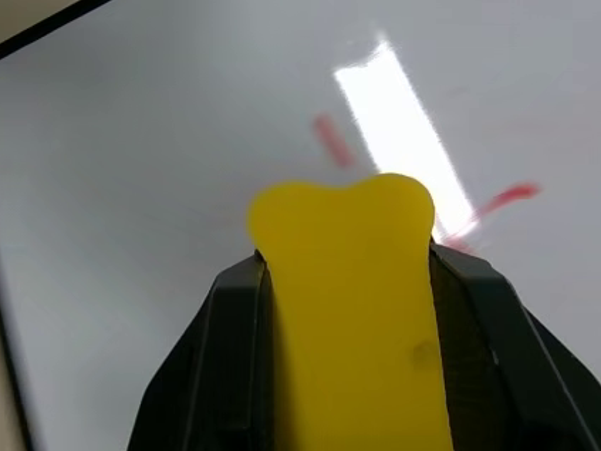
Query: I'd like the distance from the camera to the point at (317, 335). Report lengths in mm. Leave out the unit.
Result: 87
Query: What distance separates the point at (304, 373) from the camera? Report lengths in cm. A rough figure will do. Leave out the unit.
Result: 8
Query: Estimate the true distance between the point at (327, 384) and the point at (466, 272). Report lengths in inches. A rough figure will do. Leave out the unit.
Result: 1
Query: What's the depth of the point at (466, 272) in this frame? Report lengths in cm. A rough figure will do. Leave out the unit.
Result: 8
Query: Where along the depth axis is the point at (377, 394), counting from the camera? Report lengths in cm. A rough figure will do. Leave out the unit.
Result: 8
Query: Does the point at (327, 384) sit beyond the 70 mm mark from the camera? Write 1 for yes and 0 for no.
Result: 1
